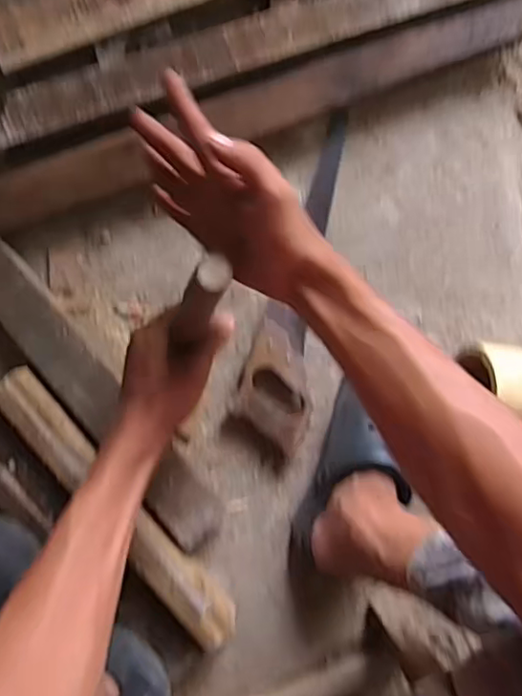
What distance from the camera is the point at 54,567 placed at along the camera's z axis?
1.295 ft

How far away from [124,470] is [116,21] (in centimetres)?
52.8

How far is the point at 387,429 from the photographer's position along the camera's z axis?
39.4 centimetres

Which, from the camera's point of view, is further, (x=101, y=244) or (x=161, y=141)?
(x=101, y=244)

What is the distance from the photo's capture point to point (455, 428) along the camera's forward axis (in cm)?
36.7

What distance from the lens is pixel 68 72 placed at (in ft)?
2.183

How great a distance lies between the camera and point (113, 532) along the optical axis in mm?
420

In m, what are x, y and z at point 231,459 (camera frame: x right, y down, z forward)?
(-0.037, 0.123, 0.748)

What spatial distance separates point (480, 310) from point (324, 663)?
0.457 m

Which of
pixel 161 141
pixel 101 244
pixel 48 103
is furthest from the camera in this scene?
pixel 101 244

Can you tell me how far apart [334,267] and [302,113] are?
369 mm

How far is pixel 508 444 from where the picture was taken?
0.360 m

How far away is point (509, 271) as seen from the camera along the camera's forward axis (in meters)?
0.774

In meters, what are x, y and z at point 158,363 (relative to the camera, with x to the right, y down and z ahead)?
(-0.079, 0.006, 0.460)

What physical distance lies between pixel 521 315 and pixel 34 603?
649mm

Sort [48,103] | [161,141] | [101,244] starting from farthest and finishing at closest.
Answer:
[101,244] > [48,103] > [161,141]

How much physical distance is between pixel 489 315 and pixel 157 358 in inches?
19.21

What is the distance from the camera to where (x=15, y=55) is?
0.643 meters

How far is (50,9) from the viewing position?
25.39 inches

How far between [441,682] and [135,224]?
0.530 meters

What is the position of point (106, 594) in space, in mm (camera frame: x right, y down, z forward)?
(-98, 148, 405)

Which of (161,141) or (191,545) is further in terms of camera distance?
(191,545)
